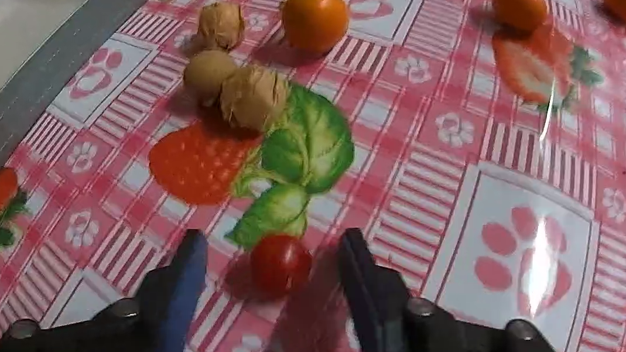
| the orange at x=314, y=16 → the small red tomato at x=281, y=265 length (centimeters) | 11.5 |
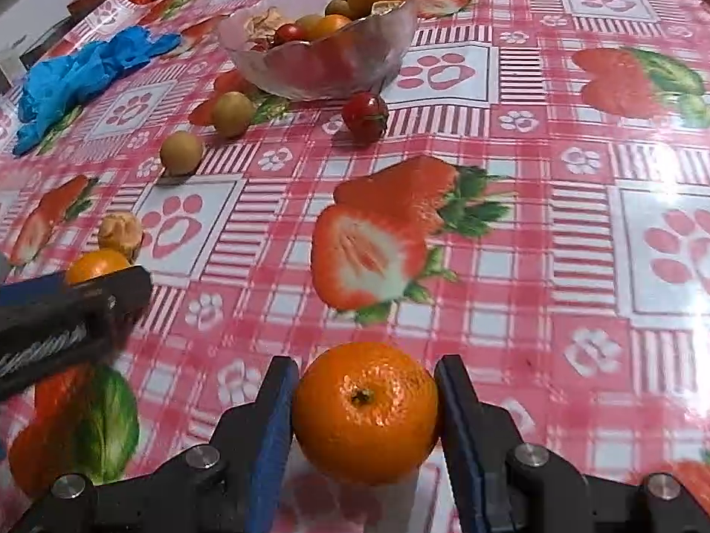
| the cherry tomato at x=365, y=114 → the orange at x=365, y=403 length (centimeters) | 16.0 |
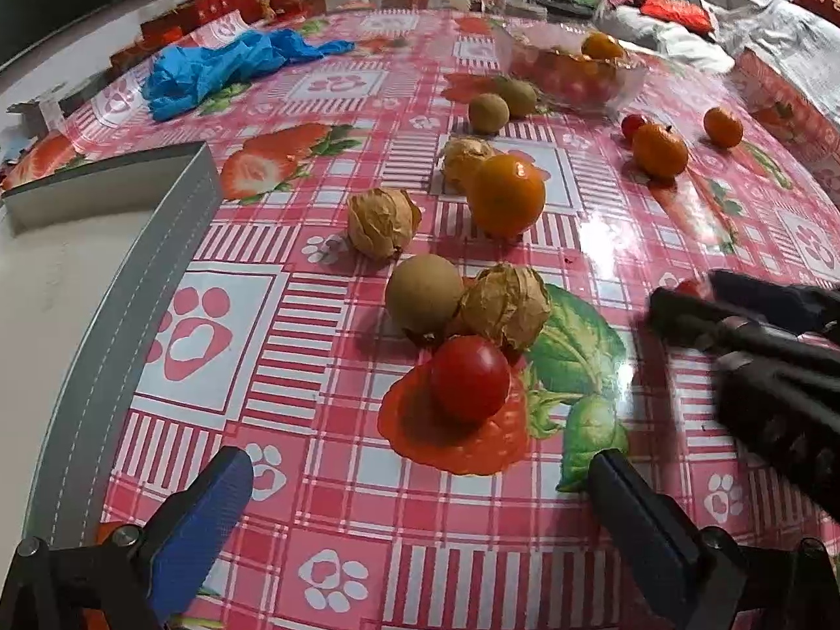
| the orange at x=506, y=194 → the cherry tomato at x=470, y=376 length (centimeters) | 7.8 |
